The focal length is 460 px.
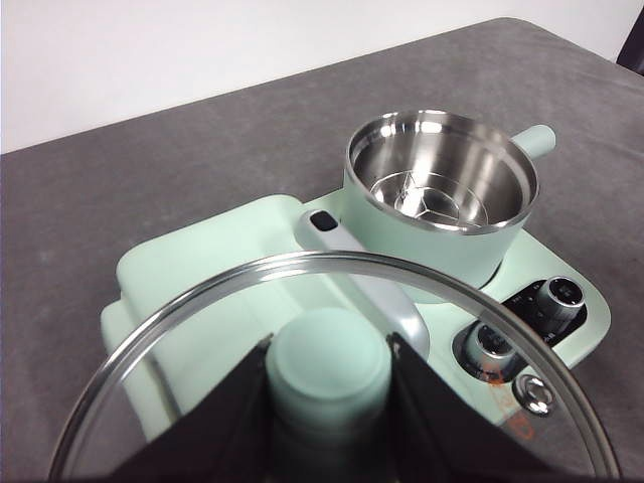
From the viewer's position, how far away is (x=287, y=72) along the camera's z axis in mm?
737

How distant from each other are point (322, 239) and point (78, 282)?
0.264 metres

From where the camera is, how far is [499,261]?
1.287 feet

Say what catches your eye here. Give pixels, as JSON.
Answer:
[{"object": "glass lid", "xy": [332, 303]}]

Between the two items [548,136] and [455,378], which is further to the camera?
[548,136]

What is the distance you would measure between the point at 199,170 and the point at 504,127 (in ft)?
1.447

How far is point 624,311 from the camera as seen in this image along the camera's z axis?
463 millimetres

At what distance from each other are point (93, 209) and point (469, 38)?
72.8 cm

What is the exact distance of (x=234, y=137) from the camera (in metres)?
0.619

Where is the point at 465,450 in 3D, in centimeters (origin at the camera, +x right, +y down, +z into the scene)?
(2.1, 3.2, 7.1)

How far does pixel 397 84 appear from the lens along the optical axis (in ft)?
2.435

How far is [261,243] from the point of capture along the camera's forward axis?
0.380 m

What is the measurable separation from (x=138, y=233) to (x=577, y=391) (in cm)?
45.1

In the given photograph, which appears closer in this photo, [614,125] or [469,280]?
[469,280]

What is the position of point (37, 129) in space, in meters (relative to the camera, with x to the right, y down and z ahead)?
(-0.368, -0.142, 0.578)

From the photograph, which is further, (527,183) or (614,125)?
(614,125)

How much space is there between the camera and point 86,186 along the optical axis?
21.23 inches

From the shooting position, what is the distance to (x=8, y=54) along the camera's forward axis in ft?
1.667
